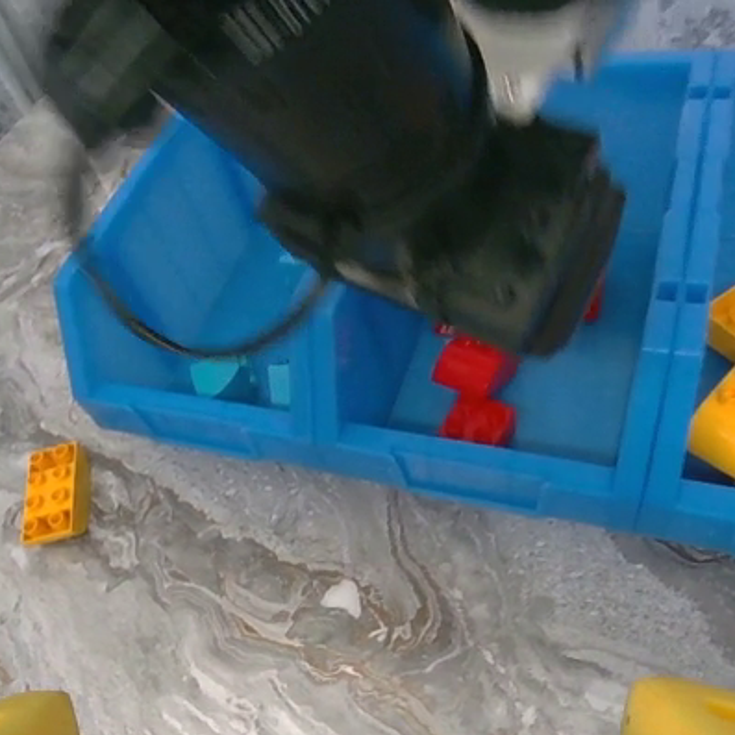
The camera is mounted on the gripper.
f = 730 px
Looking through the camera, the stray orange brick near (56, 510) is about 41.5 centimetres away.
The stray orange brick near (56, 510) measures 3.7 centimetres across.
